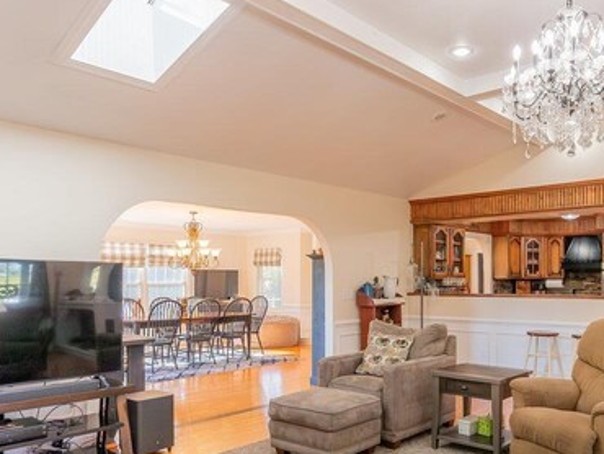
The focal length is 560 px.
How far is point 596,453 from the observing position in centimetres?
289

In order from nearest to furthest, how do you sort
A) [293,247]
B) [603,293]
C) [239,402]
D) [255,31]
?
[255,31] < [239,402] < [603,293] < [293,247]

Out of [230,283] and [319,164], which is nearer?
[319,164]

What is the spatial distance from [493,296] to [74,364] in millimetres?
4712

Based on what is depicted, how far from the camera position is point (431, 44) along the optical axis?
4.31 metres

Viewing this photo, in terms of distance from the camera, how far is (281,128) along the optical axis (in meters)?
5.20

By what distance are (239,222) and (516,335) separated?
6179 millimetres

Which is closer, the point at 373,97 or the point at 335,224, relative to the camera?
the point at 373,97

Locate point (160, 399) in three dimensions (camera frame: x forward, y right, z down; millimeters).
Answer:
(4367, -1062, 1326)

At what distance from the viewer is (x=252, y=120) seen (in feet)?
16.3

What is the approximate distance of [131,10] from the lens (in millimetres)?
4256

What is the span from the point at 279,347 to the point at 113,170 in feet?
22.8

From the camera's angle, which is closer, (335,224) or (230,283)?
(335,224)

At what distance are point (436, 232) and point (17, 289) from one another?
5.23m

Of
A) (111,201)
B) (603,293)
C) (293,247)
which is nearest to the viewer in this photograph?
(111,201)

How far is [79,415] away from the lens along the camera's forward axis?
4.59m

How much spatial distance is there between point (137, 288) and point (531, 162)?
812 cm

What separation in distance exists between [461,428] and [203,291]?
8451mm

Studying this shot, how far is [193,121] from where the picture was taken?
4858 mm

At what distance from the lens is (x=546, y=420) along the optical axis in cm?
316

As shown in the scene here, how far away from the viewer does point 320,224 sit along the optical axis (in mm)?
6577

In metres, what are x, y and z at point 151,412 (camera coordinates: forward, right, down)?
(4.29, -1.12, 1.40)

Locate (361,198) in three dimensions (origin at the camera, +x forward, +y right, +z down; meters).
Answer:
(7.05, 0.77, -0.35)
